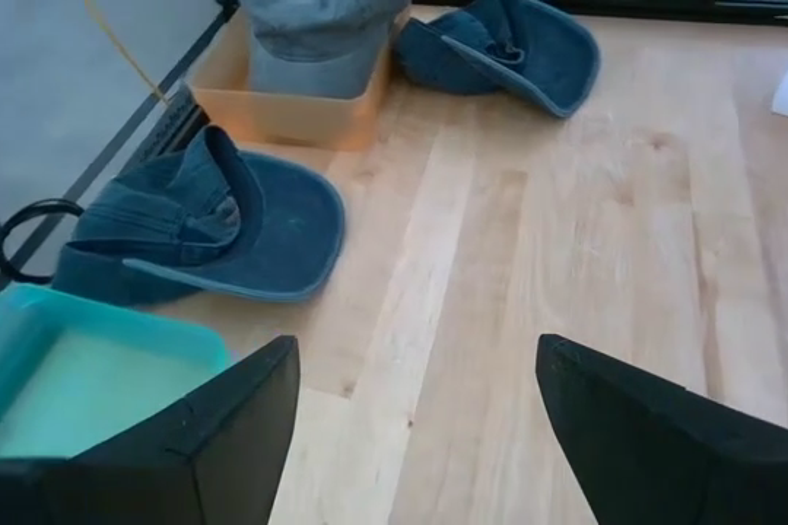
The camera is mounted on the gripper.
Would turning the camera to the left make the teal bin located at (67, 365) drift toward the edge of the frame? no
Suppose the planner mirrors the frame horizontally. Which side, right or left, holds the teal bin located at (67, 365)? right
